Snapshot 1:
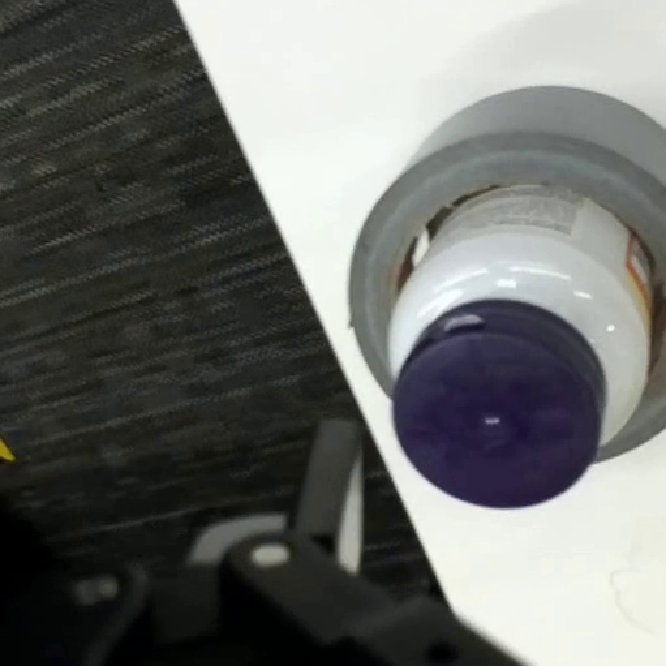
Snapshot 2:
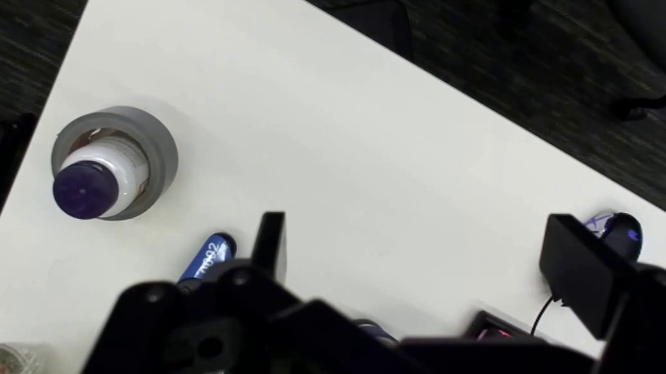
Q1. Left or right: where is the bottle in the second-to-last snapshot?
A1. Right

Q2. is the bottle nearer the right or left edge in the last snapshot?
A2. Left

